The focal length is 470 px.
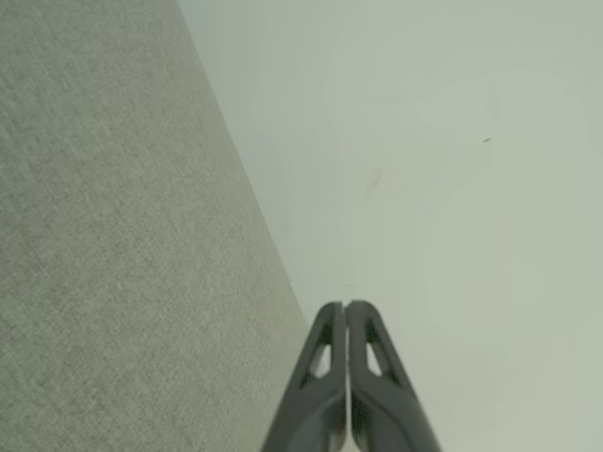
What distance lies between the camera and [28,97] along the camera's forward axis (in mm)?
183

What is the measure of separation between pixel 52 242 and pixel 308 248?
549 mm

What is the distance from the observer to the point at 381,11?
57.1cm

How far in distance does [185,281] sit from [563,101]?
556 millimetres

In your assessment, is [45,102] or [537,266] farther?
[537,266]

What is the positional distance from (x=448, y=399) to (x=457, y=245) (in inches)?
12.50

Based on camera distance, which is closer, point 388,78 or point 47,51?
point 47,51

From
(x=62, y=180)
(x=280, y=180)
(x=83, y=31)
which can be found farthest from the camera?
(x=280, y=180)

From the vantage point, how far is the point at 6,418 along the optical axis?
0.14 m

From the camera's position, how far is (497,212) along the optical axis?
0.66 m

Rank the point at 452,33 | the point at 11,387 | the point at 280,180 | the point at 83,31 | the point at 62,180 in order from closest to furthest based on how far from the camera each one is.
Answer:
the point at 11,387
the point at 62,180
the point at 83,31
the point at 452,33
the point at 280,180

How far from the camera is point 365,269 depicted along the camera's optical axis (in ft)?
2.35

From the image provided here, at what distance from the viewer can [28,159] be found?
175 mm

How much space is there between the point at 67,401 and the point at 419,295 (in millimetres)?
628

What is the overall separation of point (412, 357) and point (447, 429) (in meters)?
0.20

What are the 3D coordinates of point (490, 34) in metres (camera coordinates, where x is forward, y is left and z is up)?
(0.567, -0.229, 0.231)

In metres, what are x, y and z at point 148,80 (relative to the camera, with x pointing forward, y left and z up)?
(0.275, 0.085, 0.081)

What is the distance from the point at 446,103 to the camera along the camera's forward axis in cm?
60.4

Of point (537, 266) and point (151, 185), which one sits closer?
point (151, 185)

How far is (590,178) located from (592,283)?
0.17m

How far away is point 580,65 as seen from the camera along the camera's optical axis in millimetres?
567

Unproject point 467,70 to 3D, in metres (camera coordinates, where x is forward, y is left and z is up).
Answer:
(0.586, -0.208, 0.193)

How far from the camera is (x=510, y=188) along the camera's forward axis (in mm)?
639
